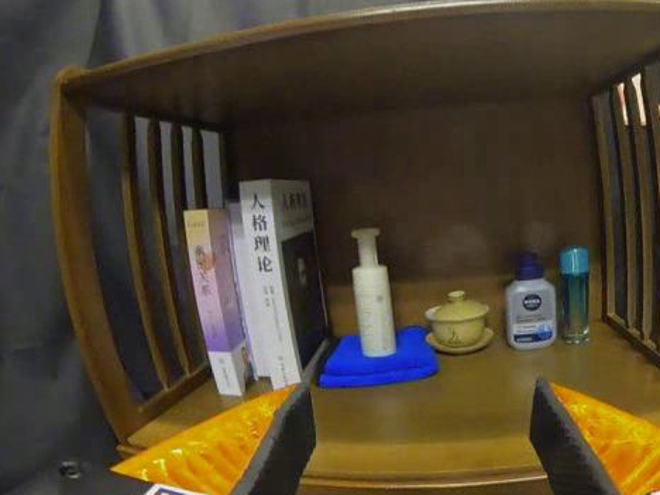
Depth of the countertop located at (475, 406) from the viewer? about 0.414 m
How far does the countertop located at (475, 406) sit from the lidded cup located at (456, 319)? about 0.144 m
How far is point (416, 288) from me, looking through this camera? about 0.638 m
Work out how far the slim teal bottle located at (574, 292) is from point (571, 319). about 0.042 m
the depth at the blue cloth located at (368, 371)? about 0.499 m
the depth at the lidded cup located at (456, 319)? about 0.532 m
How far from the camera would you say the white pump bottle located at (371, 292) is? about 0.545 m
Which has the lower depth value, point (428, 85) or point (646, 123)? point (646, 123)
